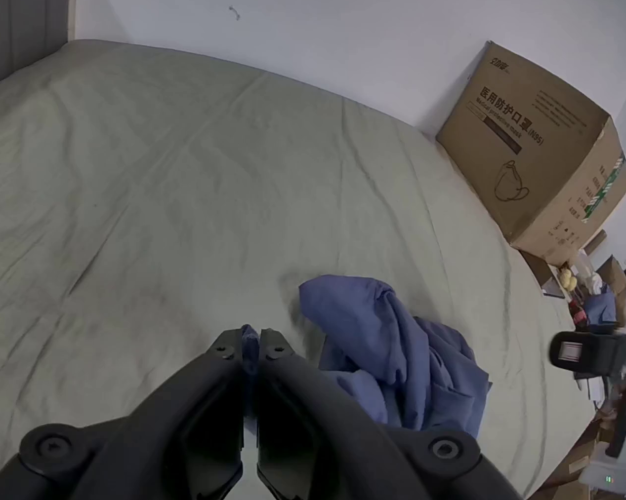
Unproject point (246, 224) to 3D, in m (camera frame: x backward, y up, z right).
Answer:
(-0.345, 0.032, -0.083)

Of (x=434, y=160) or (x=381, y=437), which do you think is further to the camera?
(x=434, y=160)

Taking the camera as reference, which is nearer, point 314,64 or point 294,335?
point 294,335

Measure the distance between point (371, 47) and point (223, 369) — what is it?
104.5 cm

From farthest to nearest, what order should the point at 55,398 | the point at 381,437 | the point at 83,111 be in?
1. the point at 83,111
2. the point at 55,398
3. the point at 381,437

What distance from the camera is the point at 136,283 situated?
23.5 centimetres

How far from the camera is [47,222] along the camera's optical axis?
0.21m

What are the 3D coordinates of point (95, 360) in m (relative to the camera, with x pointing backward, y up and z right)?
(-0.176, -0.102, -0.174)

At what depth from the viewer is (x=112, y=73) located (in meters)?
0.45

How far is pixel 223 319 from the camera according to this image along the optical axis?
0.848ft

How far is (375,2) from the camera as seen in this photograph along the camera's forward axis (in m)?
0.67

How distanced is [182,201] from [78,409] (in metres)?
0.26

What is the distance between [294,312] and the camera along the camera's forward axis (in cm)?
30.0

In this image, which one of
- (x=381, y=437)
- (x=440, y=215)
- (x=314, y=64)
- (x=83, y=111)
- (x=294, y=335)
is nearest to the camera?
(x=381, y=437)

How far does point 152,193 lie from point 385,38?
0.93 metres

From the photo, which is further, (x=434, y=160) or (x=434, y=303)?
(x=434, y=160)

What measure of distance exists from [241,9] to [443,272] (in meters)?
0.91

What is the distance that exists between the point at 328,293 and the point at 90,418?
24.0 centimetres

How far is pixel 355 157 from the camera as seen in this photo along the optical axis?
1.950 ft

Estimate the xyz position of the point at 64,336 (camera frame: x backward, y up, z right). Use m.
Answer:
(-0.170, -0.086, -0.206)

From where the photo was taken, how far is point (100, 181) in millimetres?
275

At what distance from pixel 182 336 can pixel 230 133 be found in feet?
1.23

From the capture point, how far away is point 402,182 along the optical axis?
619mm
